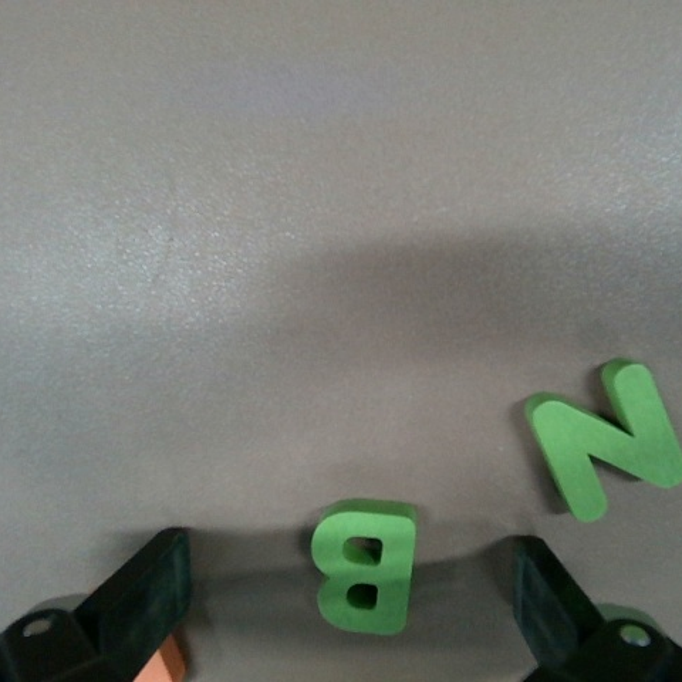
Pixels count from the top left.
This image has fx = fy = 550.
How far would the fingers have to move in a straight line to touch the small green letter at [363, 543]? A rough figure will do.
=> 3 centimetres
